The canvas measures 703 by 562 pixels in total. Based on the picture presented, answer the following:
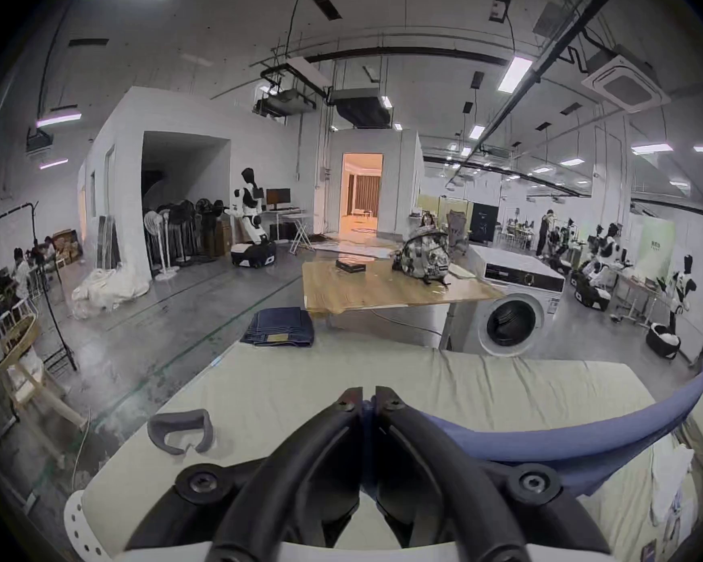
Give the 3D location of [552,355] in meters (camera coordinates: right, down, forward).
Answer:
(1.988, 0.734, 1.604)

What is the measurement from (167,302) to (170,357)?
1159mm

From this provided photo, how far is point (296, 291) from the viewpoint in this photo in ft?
8.98

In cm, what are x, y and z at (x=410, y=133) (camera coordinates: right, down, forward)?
(149.5, -391.3, 515.5)

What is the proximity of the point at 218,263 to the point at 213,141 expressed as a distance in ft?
8.29

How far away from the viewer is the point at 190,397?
0.52m

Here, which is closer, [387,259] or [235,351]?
[235,351]

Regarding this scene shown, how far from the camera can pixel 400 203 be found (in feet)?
19.16

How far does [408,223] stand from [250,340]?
18.903 feet

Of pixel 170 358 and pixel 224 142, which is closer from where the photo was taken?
pixel 170 358

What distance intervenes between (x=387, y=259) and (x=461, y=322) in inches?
25.06

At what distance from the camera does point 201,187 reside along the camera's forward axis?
4206 millimetres

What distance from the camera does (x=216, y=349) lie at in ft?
5.29

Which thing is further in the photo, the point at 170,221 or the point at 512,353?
the point at 170,221

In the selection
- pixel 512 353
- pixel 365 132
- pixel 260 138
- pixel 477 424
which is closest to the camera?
pixel 477 424

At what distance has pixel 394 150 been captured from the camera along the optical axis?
5.37 m

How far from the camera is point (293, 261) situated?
12.623 feet

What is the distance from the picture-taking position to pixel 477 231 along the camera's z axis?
676.8cm

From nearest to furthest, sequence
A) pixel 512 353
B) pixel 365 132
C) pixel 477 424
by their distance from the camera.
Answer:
1. pixel 477 424
2. pixel 512 353
3. pixel 365 132

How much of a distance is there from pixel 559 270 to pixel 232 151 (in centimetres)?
841.6

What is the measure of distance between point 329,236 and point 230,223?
8.402ft

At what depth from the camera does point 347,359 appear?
782 mm

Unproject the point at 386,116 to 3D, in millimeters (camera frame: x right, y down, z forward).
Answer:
(833, -4195, 4823)
